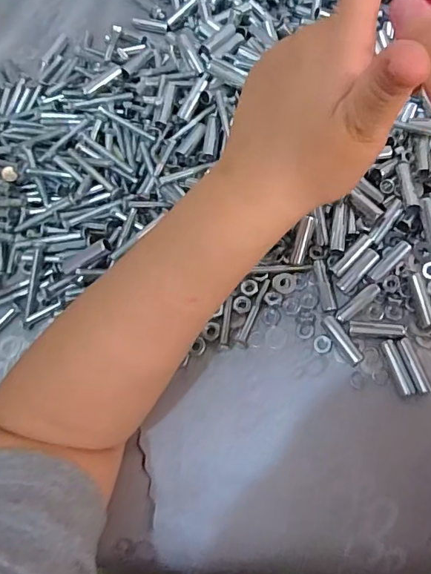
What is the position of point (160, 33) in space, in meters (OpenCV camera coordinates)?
(-0.054, -0.261, 0.452)

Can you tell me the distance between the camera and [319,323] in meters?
0.335

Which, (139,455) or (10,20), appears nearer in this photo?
(139,455)

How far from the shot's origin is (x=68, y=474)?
255mm

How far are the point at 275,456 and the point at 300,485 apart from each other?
0.024 metres

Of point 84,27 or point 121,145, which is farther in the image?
point 84,27

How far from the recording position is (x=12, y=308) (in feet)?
1.220

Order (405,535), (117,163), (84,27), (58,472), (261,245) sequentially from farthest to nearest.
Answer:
(84,27)
(117,163)
(405,535)
(58,472)
(261,245)

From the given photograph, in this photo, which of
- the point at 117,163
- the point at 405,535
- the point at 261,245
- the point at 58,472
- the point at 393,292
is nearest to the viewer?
the point at 261,245

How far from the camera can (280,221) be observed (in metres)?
0.207

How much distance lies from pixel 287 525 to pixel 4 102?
0.421 m

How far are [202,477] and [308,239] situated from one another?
0.178 metres

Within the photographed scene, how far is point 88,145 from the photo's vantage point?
1.271 feet

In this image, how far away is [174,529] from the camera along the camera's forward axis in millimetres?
310

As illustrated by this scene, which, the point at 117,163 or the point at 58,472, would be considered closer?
the point at 58,472

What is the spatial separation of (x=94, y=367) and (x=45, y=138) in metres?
0.229

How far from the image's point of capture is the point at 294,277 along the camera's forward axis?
0.347 m

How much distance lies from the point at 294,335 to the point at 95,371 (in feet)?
0.474

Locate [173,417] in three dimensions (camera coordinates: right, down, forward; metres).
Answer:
(-0.025, 0.087, 0.331)

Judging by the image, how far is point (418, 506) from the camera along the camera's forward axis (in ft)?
0.956

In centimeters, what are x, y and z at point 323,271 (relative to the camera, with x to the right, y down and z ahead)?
(8.3, -1.3, 33.8)

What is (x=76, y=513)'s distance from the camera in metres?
0.255
